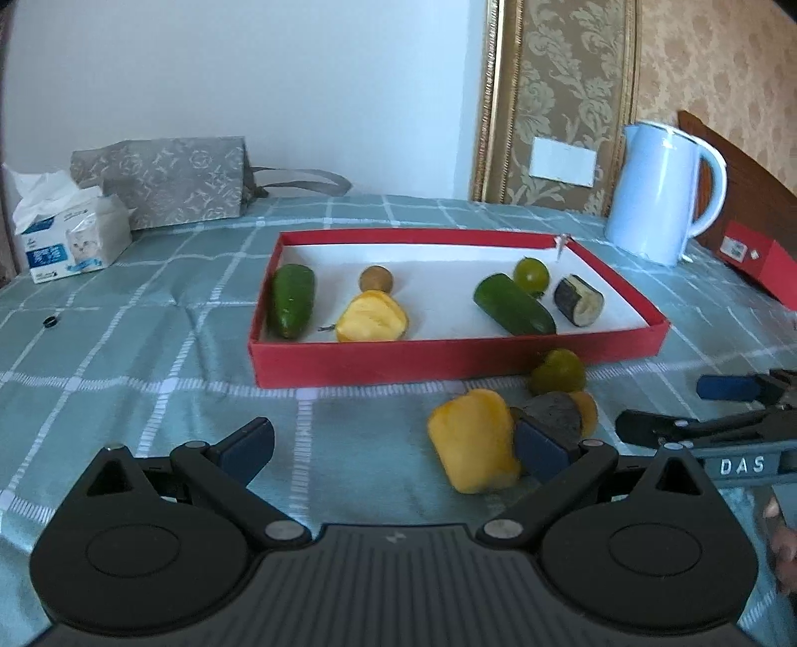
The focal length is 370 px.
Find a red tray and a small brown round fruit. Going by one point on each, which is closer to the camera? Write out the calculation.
Red tray: pixel (449, 362), depth ≈ 22.1 cm
Small brown round fruit: pixel (376, 278), depth ≈ 29.4 cm
Comparison: 22.1 < 29.4
Closer: red tray
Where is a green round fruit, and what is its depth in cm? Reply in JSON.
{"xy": [531, 274], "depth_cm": 32.0}
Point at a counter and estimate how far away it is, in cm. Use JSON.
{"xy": [149, 348], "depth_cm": 23.0}
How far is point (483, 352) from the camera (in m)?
0.220
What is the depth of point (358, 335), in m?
0.237
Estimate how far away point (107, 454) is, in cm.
7.3
